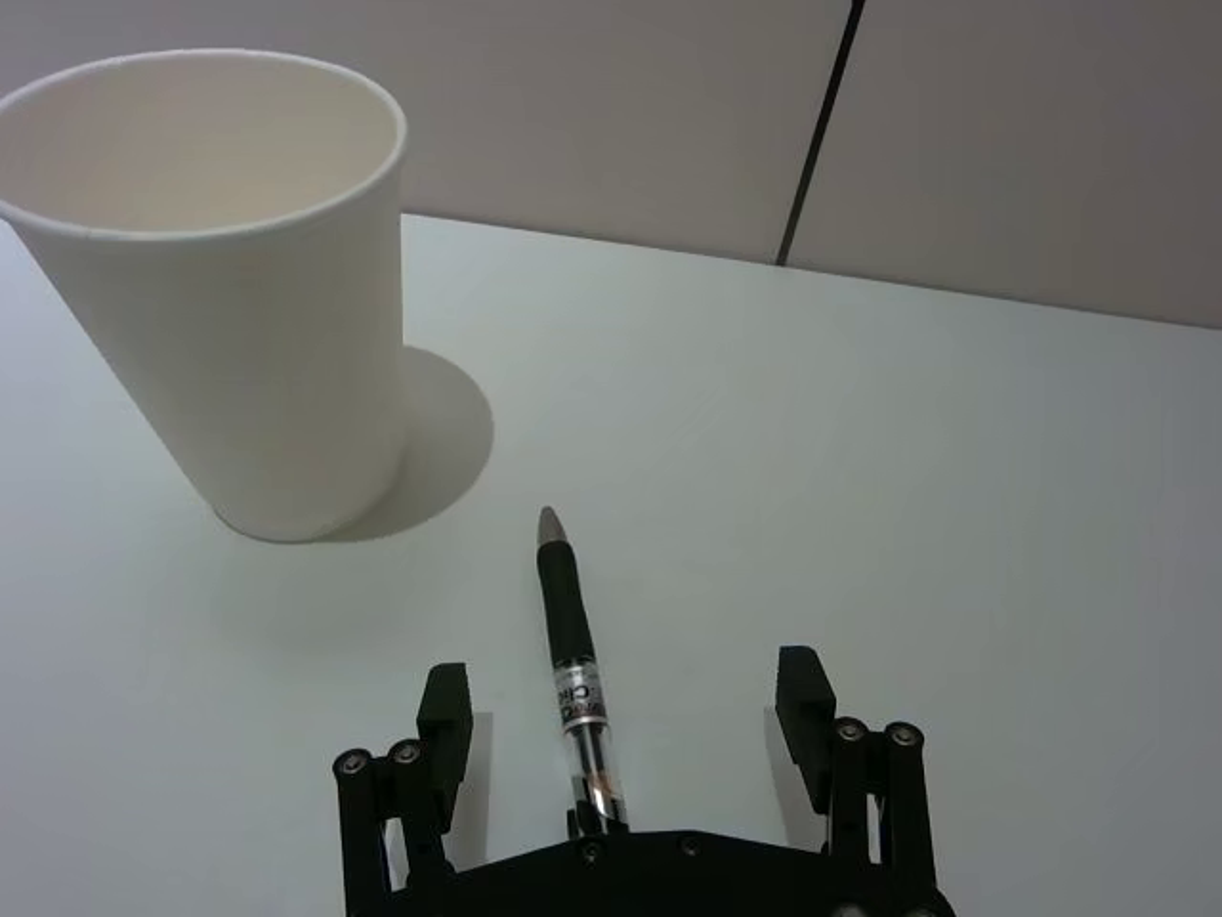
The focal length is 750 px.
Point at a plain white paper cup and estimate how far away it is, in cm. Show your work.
Pixel: (201, 199)
Edges: (203, 50), (203, 497)
Size in pixels = 497 - 50 = 447 px
Real size ~ 12.5 cm
Distance = focal length * real size / size in pixels = 750 * 12.5 / 447 = 21.0 cm
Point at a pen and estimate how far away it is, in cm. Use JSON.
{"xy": [600, 812], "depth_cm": 18.9}
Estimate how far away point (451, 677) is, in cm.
16.5
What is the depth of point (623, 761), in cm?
21.8
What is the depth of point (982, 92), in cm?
27.5
